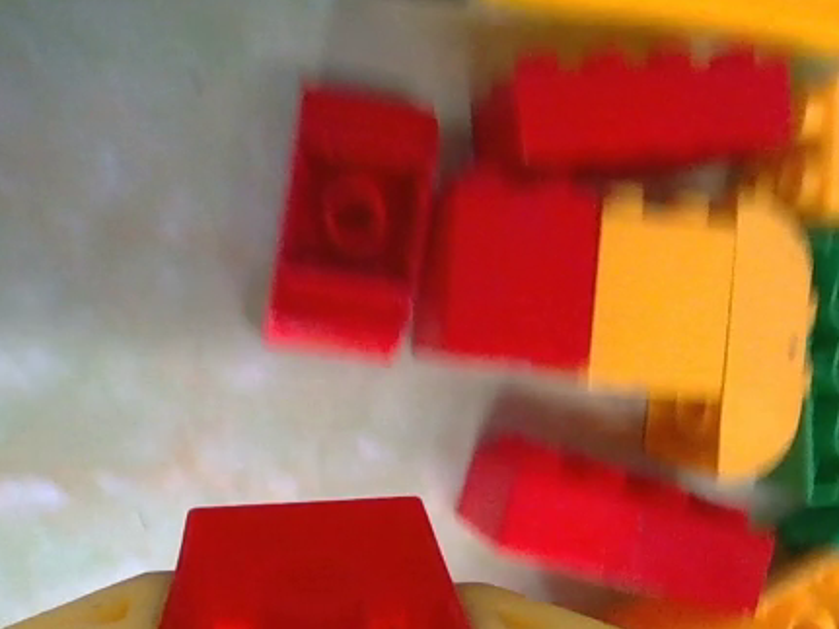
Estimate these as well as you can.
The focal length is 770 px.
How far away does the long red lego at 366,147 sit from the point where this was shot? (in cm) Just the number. 16.9
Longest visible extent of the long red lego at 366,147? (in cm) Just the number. 5.9
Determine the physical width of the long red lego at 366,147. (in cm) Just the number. 3.1
